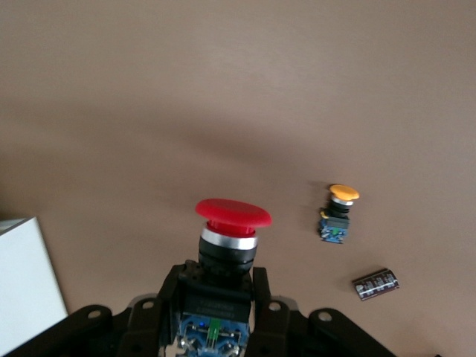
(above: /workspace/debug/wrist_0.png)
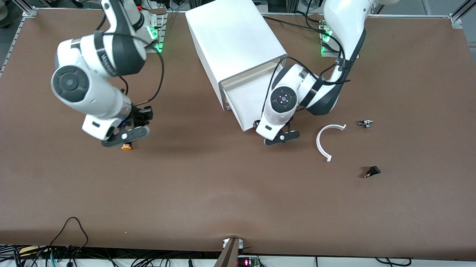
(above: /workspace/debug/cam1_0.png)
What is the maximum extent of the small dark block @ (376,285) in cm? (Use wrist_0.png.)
About 6.3 cm
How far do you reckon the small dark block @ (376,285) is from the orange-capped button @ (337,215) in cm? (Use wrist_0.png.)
About 13.7 cm
